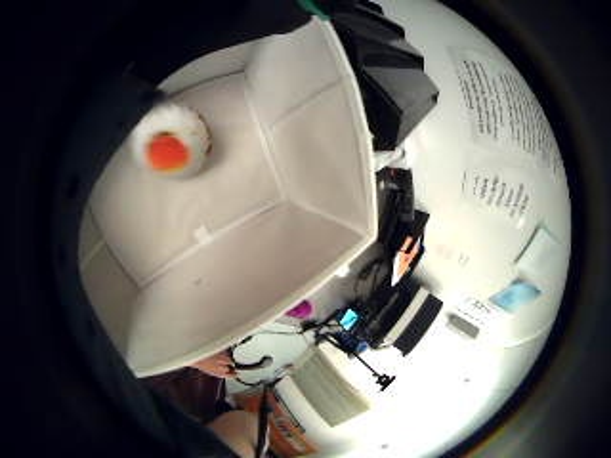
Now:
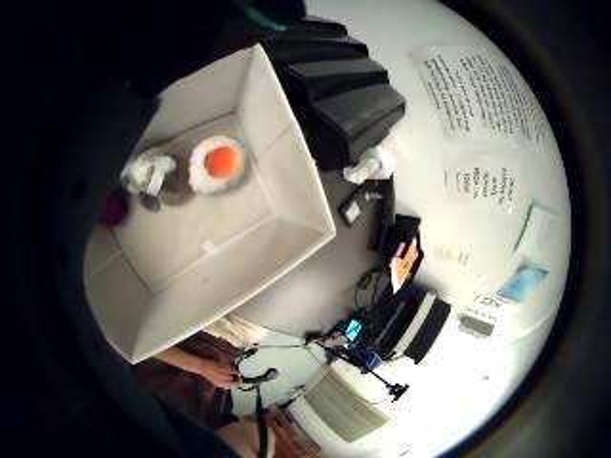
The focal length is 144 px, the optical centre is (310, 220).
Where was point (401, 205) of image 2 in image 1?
[415, 199]
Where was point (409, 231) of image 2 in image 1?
[416, 226]
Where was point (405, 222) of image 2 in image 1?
[414, 216]
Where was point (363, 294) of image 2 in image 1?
[363, 285]
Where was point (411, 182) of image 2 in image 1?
[428, 176]
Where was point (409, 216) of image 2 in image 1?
[419, 211]
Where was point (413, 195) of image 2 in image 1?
[427, 190]
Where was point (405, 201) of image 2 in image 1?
[419, 195]
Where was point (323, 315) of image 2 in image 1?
[322, 305]
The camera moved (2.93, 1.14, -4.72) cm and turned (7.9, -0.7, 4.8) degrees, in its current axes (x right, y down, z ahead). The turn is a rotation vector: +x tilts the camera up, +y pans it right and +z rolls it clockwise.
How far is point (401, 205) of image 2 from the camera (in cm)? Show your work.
In image 1: (415, 199)
Lens distortion: too large to triangulate
Estimated depth ~ 63.1 cm
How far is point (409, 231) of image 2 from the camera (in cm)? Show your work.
In image 1: (416, 226)
Lens distortion: too large to triangulate
Estimated depth ~ 56.8 cm
